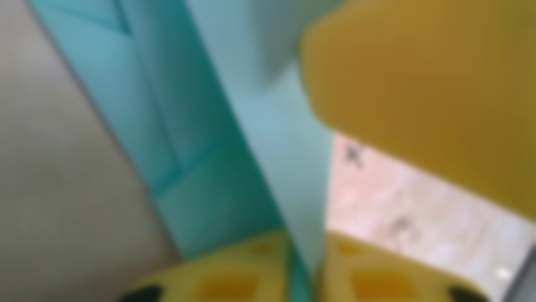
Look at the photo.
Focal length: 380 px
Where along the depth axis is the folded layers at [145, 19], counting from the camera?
2.8 inches.

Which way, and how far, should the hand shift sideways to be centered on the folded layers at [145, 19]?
Left 1.2 inches.

